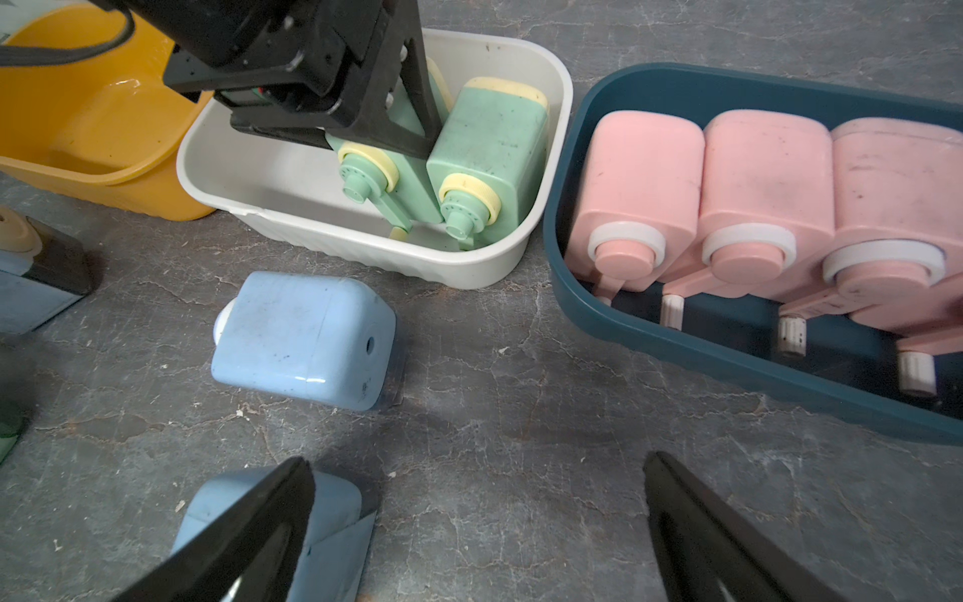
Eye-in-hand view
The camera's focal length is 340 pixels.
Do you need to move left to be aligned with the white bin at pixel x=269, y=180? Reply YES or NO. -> YES.
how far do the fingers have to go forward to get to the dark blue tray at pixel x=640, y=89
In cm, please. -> 18.7 cm forward.
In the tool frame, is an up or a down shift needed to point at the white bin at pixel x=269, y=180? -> In the gripper's frame, the vertical direction toward the white bin at pixel x=269, y=180 is up.
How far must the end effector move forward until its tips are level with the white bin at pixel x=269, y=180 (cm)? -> Around 23.6 cm forward.
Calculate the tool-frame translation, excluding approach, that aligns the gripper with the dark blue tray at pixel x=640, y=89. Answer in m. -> Shift 0.105 m to the right and 0.100 m up.
